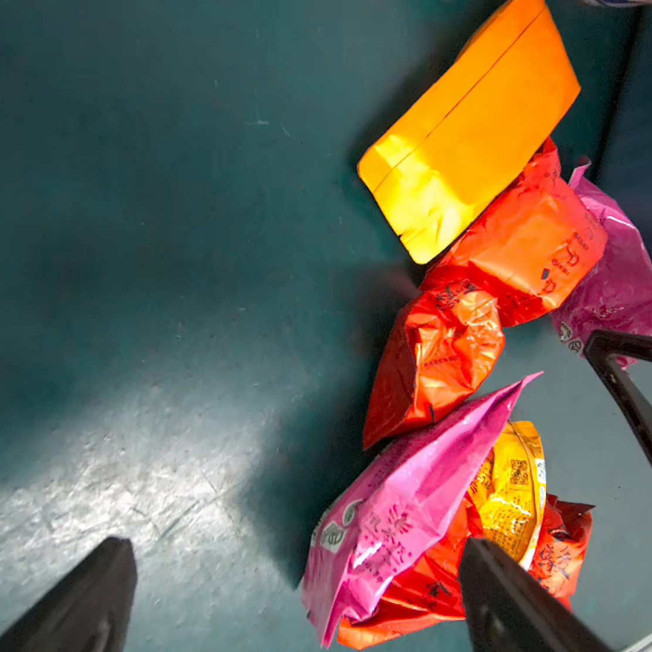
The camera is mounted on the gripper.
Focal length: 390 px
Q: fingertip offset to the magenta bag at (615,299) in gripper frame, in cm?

Right: 17.1cm, then up: 1.2cm, then forward: 13.9cm.

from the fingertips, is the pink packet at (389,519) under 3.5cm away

No.

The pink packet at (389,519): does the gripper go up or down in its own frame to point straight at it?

Down.

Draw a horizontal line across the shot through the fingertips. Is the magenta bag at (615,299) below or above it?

Above.

